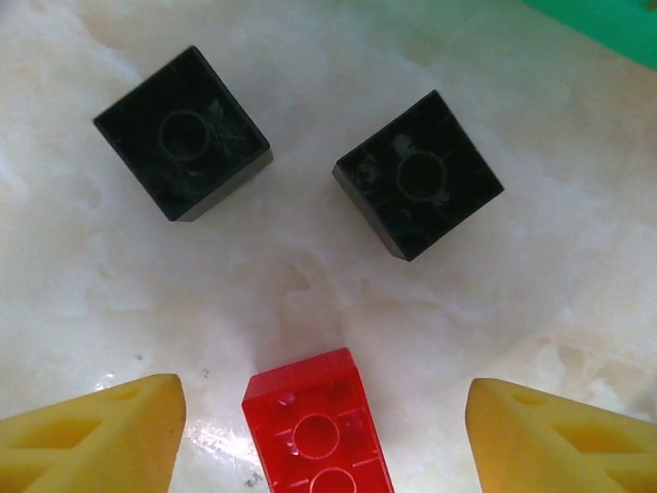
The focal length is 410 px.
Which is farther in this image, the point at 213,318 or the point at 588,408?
the point at 213,318

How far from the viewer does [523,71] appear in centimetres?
12.7

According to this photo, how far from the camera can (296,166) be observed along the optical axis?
0.410 ft

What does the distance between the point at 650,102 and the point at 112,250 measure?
178mm

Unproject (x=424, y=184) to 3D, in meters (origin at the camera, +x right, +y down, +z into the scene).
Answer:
(0.027, -0.017, 0.105)

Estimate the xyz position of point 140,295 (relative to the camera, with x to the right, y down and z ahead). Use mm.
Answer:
(-56, 14, 124)

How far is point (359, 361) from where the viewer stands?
0.129 metres

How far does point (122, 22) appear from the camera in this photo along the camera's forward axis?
12.0 centimetres

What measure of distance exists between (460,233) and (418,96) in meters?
0.045

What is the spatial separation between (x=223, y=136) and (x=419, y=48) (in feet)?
0.227

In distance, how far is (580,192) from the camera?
0.130 m

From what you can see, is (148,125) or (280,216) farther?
(280,216)

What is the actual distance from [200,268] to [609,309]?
13.4 centimetres

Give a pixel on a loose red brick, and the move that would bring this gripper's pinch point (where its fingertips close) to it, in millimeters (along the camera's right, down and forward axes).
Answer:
(308, 411), offset (-4, 8, 12)

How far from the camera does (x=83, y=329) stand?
124 mm

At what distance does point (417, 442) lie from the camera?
13.2 centimetres

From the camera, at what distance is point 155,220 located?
123 millimetres

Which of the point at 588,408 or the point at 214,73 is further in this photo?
the point at 214,73
